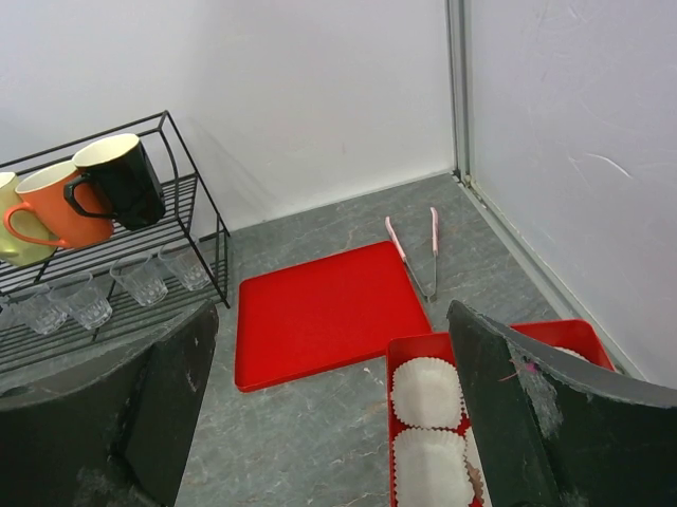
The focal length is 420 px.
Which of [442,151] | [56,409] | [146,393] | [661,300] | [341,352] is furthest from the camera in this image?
[442,151]

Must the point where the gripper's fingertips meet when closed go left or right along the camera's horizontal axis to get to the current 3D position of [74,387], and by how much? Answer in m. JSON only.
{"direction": "left", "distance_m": 0.047}

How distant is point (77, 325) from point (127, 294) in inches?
3.47

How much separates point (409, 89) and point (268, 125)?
0.25 m

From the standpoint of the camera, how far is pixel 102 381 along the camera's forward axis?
80 millimetres

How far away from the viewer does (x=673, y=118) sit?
0.32 metres

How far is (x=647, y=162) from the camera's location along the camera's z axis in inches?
13.93

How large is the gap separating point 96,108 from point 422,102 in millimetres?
536

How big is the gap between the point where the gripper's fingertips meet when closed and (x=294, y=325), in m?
0.42

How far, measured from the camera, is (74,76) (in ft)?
2.02

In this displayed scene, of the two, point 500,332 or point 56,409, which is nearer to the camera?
point 56,409

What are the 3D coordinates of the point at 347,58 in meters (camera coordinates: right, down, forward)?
(0.018, -0.315, 0.661)

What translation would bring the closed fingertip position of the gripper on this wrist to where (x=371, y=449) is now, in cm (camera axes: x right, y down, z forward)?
(3.7, 17.4, 26.2)

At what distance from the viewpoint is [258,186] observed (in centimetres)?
77.0

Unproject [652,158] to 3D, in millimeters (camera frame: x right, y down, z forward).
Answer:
(269, -82, 348)

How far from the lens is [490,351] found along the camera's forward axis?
11.0 centimetres

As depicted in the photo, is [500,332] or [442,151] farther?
[442,151]

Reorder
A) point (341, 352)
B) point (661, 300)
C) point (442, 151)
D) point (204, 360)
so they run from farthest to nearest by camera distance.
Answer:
1. point (442, 151)
2. point (341, 352)
3. point (661, 300)
4. point (204, 360)

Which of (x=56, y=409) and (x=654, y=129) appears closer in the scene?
(x=56, y=409)

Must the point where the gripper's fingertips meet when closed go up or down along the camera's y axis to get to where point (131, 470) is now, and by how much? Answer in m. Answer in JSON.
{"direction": "down", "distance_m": 0.026}

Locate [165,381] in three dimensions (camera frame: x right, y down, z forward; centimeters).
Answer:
(-4.4, 3.3, 10.5)

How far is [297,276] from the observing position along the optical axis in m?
0.64

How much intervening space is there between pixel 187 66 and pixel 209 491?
22.93 inches

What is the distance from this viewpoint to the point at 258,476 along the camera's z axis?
0.41m

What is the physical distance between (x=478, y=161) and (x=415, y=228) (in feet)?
0.61

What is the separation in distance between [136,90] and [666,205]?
69.5 cm

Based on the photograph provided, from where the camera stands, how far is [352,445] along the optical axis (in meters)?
0.42
